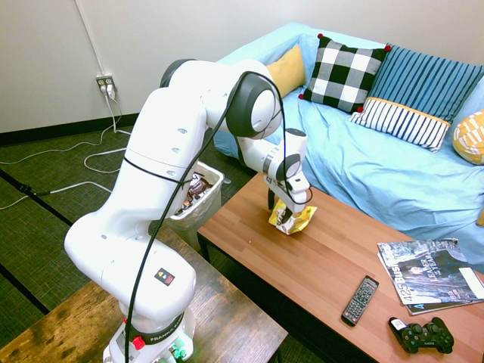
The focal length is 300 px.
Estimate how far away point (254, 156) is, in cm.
86.9
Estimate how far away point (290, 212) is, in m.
1.020
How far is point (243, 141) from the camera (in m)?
0.816
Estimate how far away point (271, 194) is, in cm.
109.4
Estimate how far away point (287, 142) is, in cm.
86.5
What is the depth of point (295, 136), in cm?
87.2
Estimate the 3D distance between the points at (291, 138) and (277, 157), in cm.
8.0
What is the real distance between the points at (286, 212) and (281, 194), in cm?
6.6
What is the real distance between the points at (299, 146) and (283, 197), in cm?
20.7
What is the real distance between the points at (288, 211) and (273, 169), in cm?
22.8
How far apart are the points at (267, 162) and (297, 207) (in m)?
0.204
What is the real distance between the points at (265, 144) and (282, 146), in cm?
5.0
